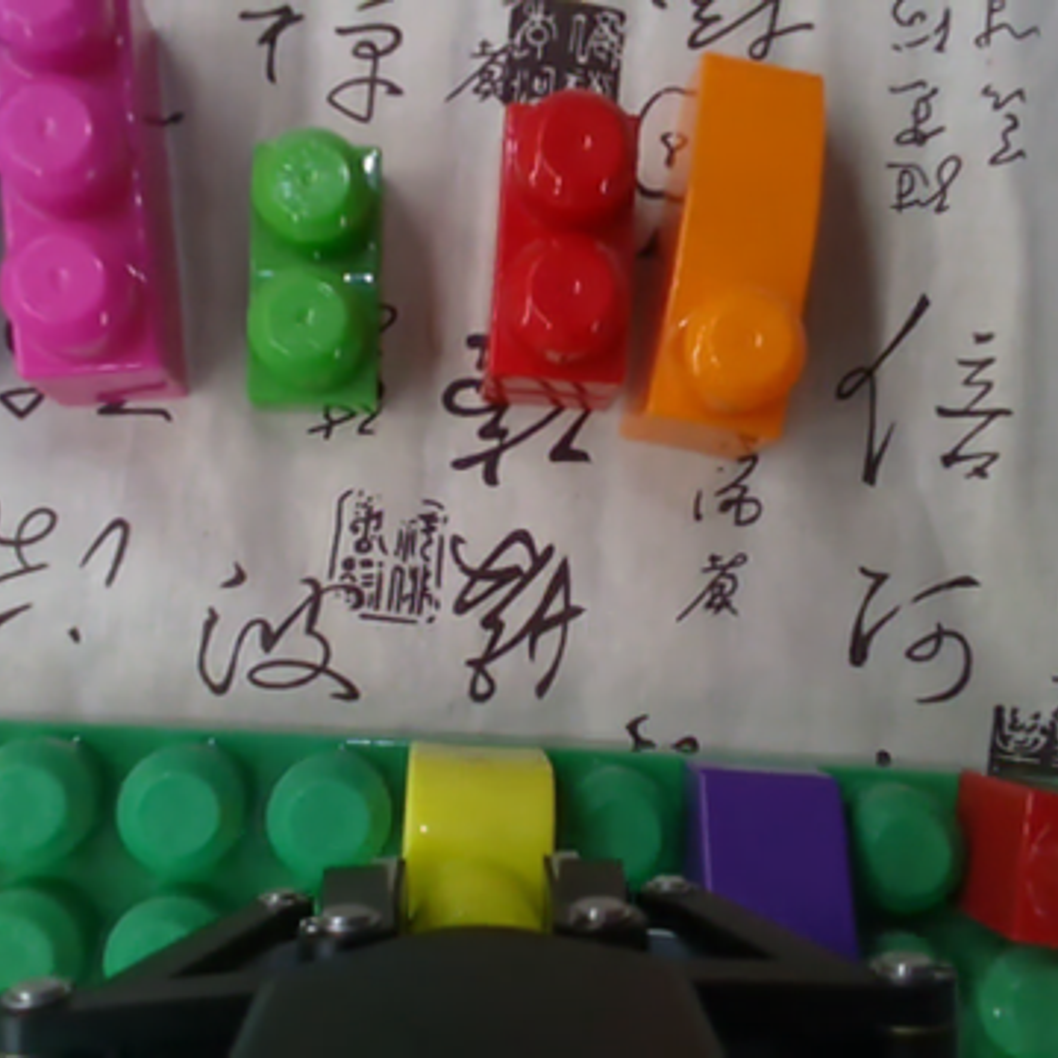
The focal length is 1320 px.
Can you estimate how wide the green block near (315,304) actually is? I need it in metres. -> 0.030 m
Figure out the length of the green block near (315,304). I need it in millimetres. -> 62 mm
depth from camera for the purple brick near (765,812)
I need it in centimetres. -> 28.3 cm
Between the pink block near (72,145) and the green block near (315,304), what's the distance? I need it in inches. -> 2.3 in
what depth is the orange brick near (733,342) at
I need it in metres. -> 0.281 m
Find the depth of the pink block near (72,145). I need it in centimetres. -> 27.5 cm
